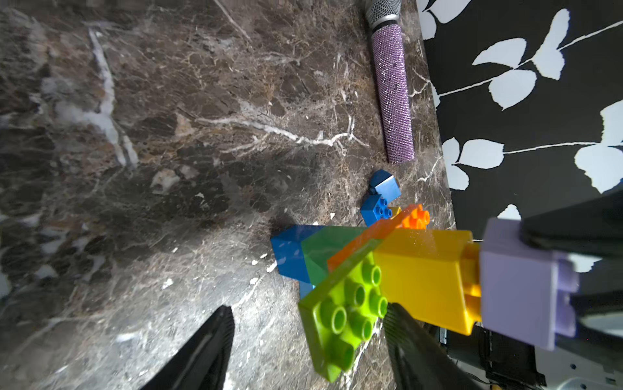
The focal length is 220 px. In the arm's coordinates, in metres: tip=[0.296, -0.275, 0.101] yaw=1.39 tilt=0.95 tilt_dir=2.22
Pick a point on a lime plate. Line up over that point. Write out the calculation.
Lime plate: pixel (343, 313)
Where the gripper would land: (306, 312)
Offset right in the picture: about 0.008 m
Offset up in the picture: about 0.001 m
Picture right, in the arm's axes = (cos(yaw), sin(yaw)) = (cos(1.39), sin(1.39)) = (0.180, 0.984)
Picture up, in the arm's axes = (-sin(yaw), cos(yaw)) = (-0.984, 0.180)
Move = offset right * picture right + offset up * picture up = 0.008 * (0.180, 0.984) + 0.001 * (-0.984, 0.180) = (0.000, 0.008) m
New position = tip + move = (0.296, -0.275) + (0.000, 0.008) = (0.296, -0.267) m
Distance to move = sqrt(0.000^2 + 0.008^2) = 0.008 m
Lined up already (within 0.02 m)? 0.008 < 0.02, so yes
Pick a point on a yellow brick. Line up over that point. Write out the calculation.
Yellow brick: pixel (424, 273)
Where the gripper would land: (306, 312)
Offset right in the picture: about 0.039 m
Offset up in the picture: about 0.015 m
Picture right, in the arm's axes = (cos(yaw), sin(yaw)) = (cos(1.39), sin(1.39)) = (0.180, 0.984)
Picture up, in the arm's axes = (-sin(yaw), cos(yaw)) = (-0.984, 0.180)
Move = offset right * picture right + offset up * picture up = 0.039 * (0.180, 0.984) + 0.015 * (-0.984, 0.180) = (-0.008, 0.041) m
New position = tip + move = (0.296, -0.275) + (-0.008, 0.041) = (0.288, -0.234) m
Distance to move = sqrt((-0.008)^2 + 0.041^2) = 0.042 m
Lined up already (within 0.02 m)? 0.042 >= 0.02, so no
